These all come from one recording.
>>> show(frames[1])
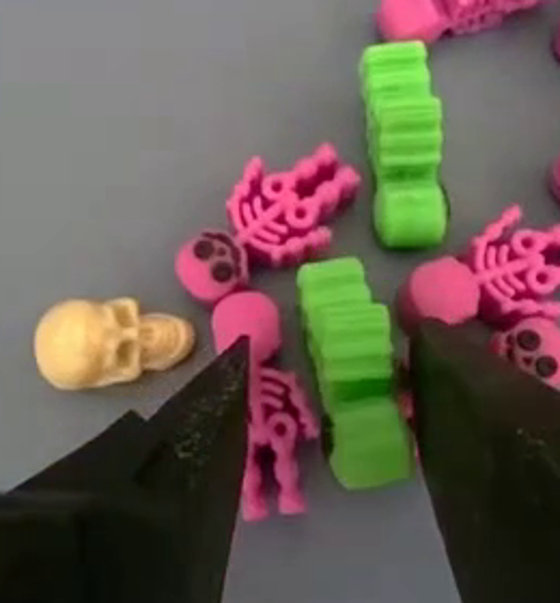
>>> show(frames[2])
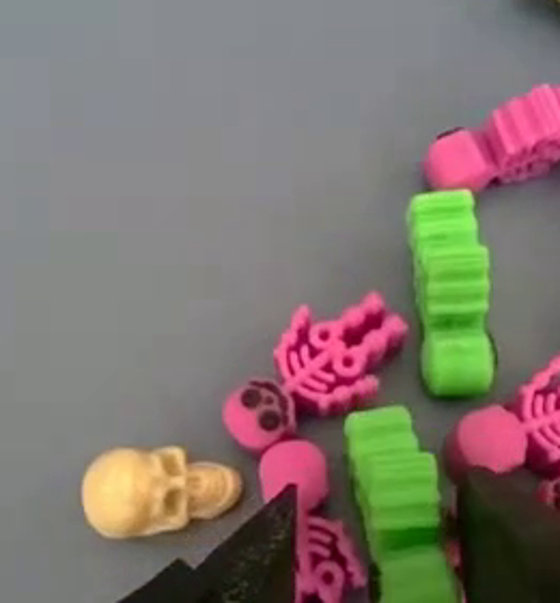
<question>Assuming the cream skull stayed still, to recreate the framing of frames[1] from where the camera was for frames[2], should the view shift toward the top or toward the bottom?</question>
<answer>Toward the bottom.</answer>
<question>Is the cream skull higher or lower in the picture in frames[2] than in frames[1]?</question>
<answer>Lower.</answer>
